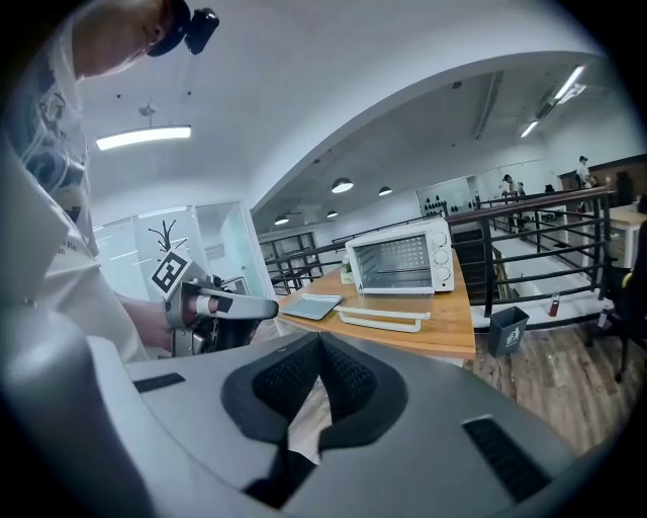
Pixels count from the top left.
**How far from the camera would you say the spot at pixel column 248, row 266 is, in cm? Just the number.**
332.7

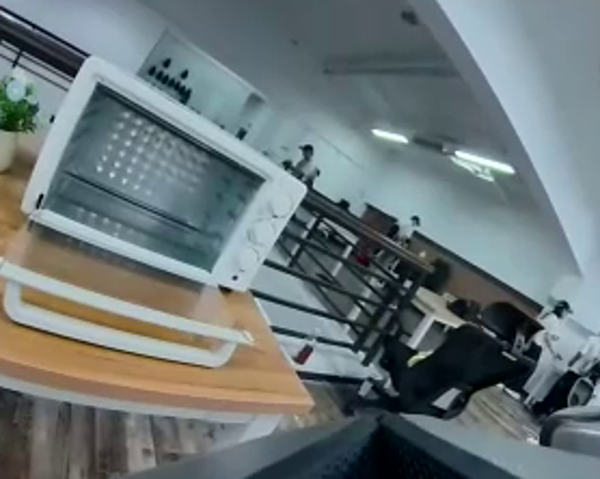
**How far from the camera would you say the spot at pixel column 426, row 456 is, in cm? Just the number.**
7.1

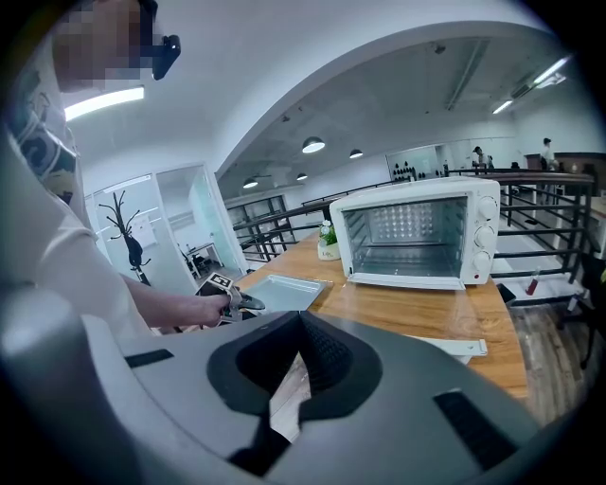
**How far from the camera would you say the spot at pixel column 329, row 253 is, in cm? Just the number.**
64.3

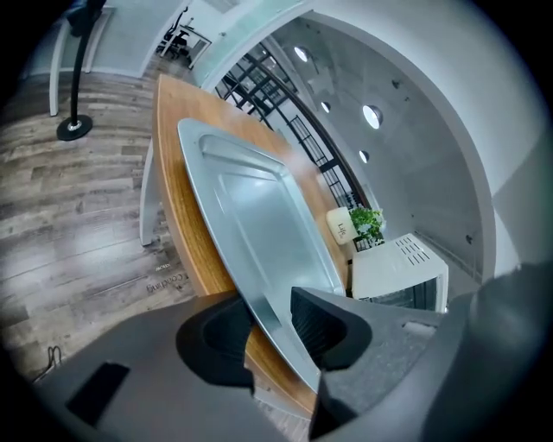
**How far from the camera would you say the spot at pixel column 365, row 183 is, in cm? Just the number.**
499.6

